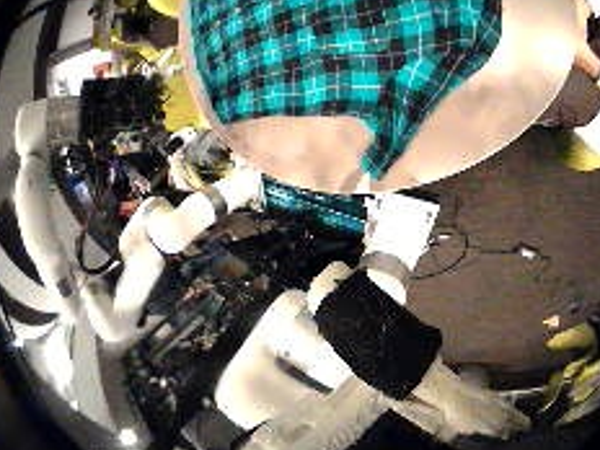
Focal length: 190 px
Quick one: how much further out is the round table at (311, 143) than the spot at pixel (422, 99)?
=> 156 millimetres.
distance from camera to the checked shirt at (376, 14)?
=> 144 millimetres.
I need the depth offset of the spot at pixel (464, 293) relative to the spot at pixel (373, 133), please.
=> 874 millimetres.
Where along the depth axis is the spot at pixel (373, 99), counting from the camera?
=> 219 millimetres.
The spot at pixel (422, 99) is how far from the round table at (311, 143)?
=> 204 millimetres.
